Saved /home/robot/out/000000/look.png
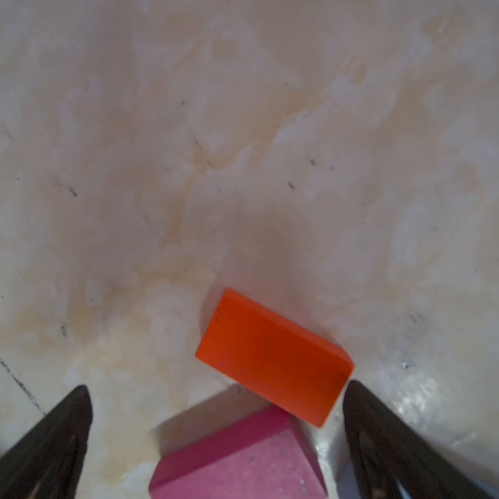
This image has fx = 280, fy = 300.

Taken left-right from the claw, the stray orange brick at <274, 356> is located 2.2 centimetres to the right.
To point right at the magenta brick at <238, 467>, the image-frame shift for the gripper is down.
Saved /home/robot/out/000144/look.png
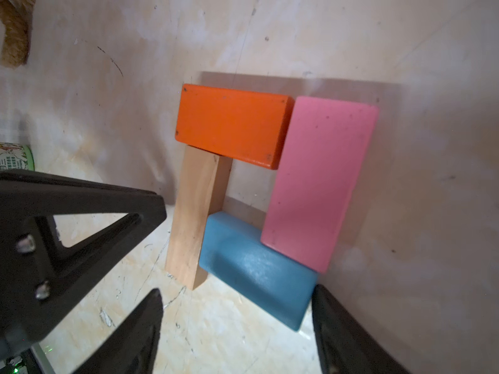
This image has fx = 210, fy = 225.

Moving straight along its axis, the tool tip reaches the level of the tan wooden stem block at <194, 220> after 3.4 centimetres.
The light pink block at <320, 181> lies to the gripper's right.
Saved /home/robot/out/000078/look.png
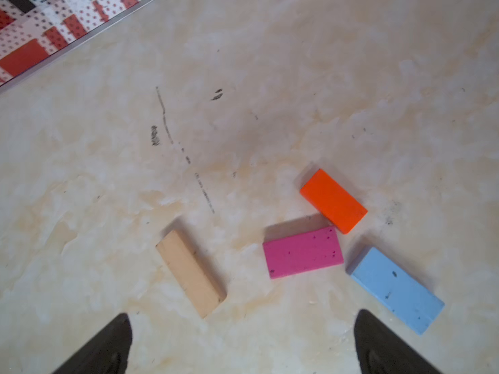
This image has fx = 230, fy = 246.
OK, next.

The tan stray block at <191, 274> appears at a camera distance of 20.2 centimetres.
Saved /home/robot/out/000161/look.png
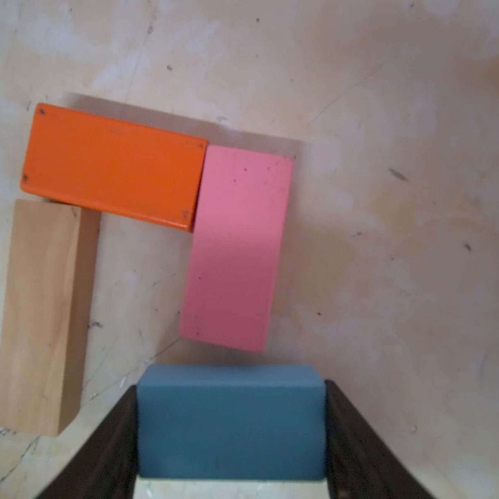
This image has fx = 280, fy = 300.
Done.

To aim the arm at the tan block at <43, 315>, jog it 6.4 centimetres to the left and 2.4 centimetres up.
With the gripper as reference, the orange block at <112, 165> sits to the left.
